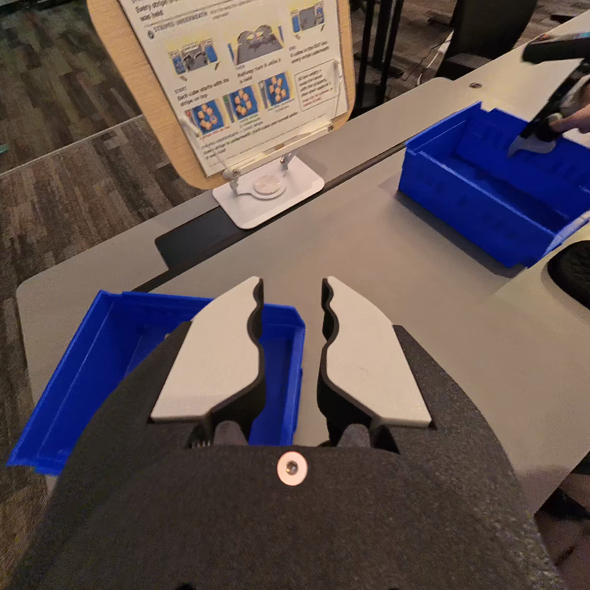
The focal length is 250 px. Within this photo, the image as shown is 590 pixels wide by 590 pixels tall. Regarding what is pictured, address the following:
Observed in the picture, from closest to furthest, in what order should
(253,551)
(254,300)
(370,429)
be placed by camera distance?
(253,551)
(370,429)
(254,300)

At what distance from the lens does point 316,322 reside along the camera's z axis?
41.7 centimetres

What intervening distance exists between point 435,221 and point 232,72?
0.43 meters

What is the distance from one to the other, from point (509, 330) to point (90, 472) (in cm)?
51.0

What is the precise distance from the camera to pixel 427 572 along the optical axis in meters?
0.04

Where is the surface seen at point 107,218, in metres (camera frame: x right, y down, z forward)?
(-1.223, -0.496, 1.614)

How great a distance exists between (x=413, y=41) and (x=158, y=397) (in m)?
3.61

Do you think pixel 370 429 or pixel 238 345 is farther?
pixel 238 345

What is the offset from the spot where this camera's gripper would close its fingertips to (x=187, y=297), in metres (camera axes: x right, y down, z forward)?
(-0.145, 0.012, 0.193)

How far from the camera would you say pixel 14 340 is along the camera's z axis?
1259 millimetres

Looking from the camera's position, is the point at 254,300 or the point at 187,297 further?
the point at 187,297

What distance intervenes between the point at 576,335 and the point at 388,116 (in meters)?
0.64

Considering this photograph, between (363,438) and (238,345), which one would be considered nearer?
(363,438)

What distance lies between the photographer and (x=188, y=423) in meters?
0.06

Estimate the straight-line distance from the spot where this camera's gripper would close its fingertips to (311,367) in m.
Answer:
0.27

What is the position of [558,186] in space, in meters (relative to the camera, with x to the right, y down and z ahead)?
(0.501, -0.206, 0.471)

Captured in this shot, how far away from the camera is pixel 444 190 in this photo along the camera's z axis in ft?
1.49

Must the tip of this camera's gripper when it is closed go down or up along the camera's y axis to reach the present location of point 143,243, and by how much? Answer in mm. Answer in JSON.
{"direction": "up", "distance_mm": 102}

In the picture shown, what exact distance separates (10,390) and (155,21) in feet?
5.33

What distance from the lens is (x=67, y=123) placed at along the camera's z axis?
7.362 feet

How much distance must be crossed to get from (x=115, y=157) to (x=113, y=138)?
0.929 feet

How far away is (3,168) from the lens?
6.505ft

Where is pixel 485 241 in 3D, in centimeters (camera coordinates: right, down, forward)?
(34.2, -9.6, 44.4)

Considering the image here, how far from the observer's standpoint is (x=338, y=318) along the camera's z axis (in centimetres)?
9.7

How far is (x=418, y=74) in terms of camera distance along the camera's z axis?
2.11 m

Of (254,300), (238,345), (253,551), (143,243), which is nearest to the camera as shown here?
(253,551)

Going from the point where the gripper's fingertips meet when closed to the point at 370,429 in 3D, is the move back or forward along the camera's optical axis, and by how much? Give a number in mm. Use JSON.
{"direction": "back", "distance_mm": 81}
